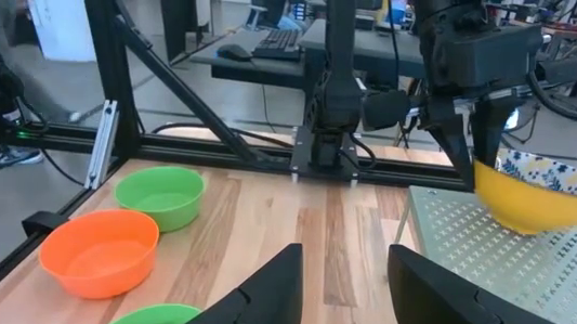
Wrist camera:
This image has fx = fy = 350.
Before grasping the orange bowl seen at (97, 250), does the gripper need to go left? Yes
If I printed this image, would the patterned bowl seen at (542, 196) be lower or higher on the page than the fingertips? The patterned bowl seen at (542, 196) is higher in the image.
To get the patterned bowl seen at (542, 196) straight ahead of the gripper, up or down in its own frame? In gripper coordinates, the vertical direction toward the patterned bowl seen at (542, 196) is down.
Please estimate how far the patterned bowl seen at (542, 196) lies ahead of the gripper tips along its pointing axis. Roughly 174 mm ahead of the tips.
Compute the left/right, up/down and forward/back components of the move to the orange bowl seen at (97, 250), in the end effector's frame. Using the gripper's own axes, the move from the fingertips to the orange bowl seen at (97, 250) is 278 mm to the left, 159 mm down and 289 mm forward.
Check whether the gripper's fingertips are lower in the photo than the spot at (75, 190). Yes.
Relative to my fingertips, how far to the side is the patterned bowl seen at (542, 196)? 181 mm to the right to line up with the patterned bowl seen at (542, 196).
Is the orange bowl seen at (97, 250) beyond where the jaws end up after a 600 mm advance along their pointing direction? No
